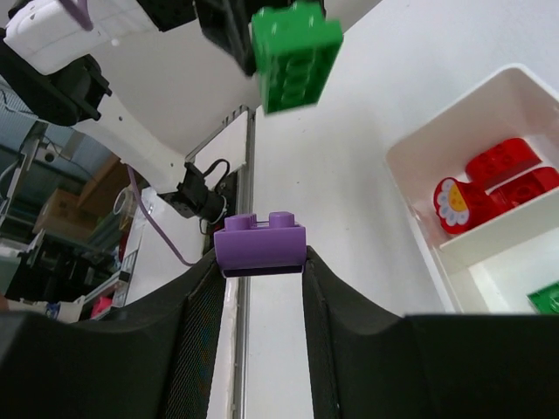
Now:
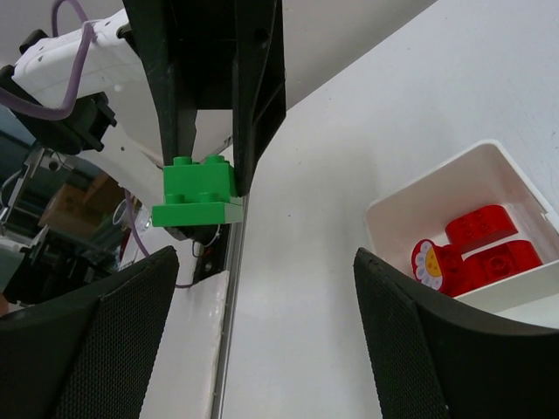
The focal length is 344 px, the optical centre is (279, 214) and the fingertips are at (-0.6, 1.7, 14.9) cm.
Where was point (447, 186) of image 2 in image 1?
[467, 120]
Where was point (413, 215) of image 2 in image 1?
[432, 155]
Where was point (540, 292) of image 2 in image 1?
out of view
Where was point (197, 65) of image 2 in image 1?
out of view
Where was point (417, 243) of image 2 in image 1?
[439, 183]
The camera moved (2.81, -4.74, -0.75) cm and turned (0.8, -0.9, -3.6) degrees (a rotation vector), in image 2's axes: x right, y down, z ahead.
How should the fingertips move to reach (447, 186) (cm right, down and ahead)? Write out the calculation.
Same point in image 1: (467, 120)
Lens distortion: small
With the camera's turn undone = (467, 120) rotated by (-0.8, 0.9, 3.6) degrees = (479, 137)
Shift in y = 137 - 186 = -49 px
Pixels from centre = 137 - 214 = -77 px
Depth = (focal length * move down - pixels from centre * move ahead) / shift = (344 * (-4.74) - (-77) * (-0.75)) / (-49) = (-1630.56 - 57.75) / (-49) = -1688.31 / (-49) = 34.5 cm
Right of the camera ~ 17.0 cm
Down from the camera ~ -2.9 cm
From the fingertips = (right, down, depth) - fingertips = (17.0, -2.9, 34.5) - (-0.6, 1.7, 14.9) = (17.6, -4.6, 19.6) cm
Would closing now pinch that exact spot? no
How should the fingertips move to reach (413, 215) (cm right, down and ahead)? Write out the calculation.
Same point in image 1: (432, 155)
Lens distortion: small
With the camera's turn undone = (432, 155) rotated by (-0.8, 0.9, 3.6) degrees = (441, 169)
Shift in y = 169 - 215 = -46 px
Pixels from centre = 169 - 214 = -45 px
Depth = (focal length * move down - pixels from centre * move ahead) / shift = (344 * (-4.74) - (-45) * (-0.75)) / (-46) = (-1630.56 - 33.75) / (-46) = -1664.31 / (-46) = 36.2 cm
Right of the camera = (x - centre x) * depth / focal length = (413 - 279) * 36.2 / 344 = 14.1 cm
Down from the camera = (y - centre y) * depth / focal length = (215 - 214) * 36.2 / 344 = 0.1 cm
From the fingertips = (right, down, depth) - fingertips = (14.1, 0.1, 36.2) - (-0.6, 1.7, 14.9) = (14.7, -1.6, 21.3) cm
Would closing now pinch that exact spot? no
